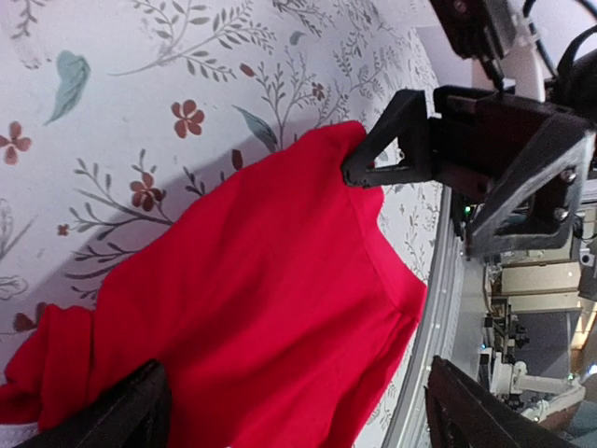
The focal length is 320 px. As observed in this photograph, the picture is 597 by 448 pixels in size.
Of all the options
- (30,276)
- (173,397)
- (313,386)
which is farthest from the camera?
(313,386)

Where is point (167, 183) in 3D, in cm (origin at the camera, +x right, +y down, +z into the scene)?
(-4.7, -1.3, 10.9)

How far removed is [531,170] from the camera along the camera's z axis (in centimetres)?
10.3

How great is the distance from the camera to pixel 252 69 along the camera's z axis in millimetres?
149

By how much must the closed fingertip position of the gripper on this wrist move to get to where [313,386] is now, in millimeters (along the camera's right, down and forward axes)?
(9, 38, 61)

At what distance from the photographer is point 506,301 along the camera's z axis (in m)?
3.114

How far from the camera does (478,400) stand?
0.063 m

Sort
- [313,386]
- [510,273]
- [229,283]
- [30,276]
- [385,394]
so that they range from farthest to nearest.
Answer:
[510,273] → [385,394] → [313,386] → [229,283] → [30,276]

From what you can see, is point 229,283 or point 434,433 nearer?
point 434,433

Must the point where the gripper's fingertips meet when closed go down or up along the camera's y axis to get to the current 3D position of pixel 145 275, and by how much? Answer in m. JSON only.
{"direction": "up", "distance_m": 0.033}

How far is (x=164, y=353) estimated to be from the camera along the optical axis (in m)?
0.097

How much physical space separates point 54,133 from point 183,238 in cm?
5.8

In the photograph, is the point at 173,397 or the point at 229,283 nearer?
the point at 173,397

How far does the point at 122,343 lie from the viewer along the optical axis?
3.34 inches

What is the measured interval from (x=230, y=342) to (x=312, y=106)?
0.463ft

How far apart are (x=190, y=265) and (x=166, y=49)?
8.8 centimetres

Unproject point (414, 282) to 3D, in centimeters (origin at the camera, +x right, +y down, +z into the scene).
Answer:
(9.8, 5.2, 24.8)

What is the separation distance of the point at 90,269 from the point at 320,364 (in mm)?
118

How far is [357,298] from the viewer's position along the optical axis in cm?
19.6

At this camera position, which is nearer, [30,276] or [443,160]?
[30,276]

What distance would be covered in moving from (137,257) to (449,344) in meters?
0.435

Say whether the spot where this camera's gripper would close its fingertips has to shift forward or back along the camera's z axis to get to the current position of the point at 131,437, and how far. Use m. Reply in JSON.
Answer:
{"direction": "back", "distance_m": 0.021}

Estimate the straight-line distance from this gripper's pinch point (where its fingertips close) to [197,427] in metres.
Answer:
0.044

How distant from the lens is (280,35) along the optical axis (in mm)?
170

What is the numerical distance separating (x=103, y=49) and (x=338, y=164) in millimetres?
137

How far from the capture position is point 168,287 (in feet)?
0.332

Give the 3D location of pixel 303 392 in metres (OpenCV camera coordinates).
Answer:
(0.004, 0.089, 0.147)
